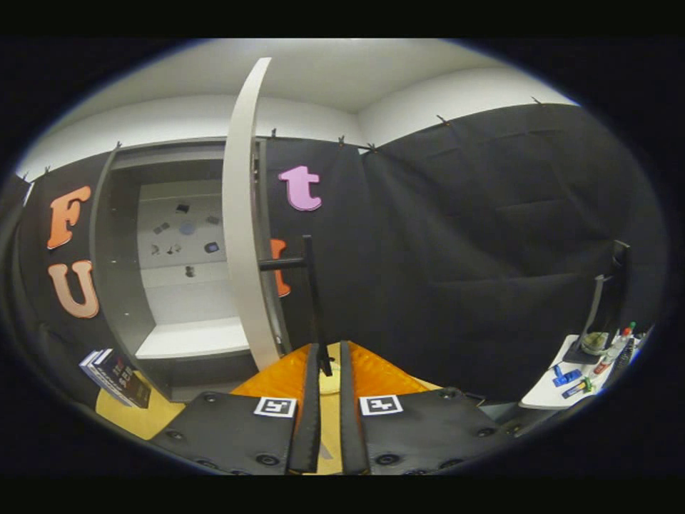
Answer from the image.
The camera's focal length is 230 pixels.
Please report the distance between the lens and the spot at (220,293). Roughly 68.0 cm from the viewpoint.
What's the range from the camera to the pale shelf located at (192,337)? Approximately 50.4 cm.
I'm checking: the spot at (385,276) further than 90 cm from the camera? yes
Give the 3D distance separating the pale shelf located at (192,337) and the spot at (385,276). Roughly 100.0 cm in a straight line.
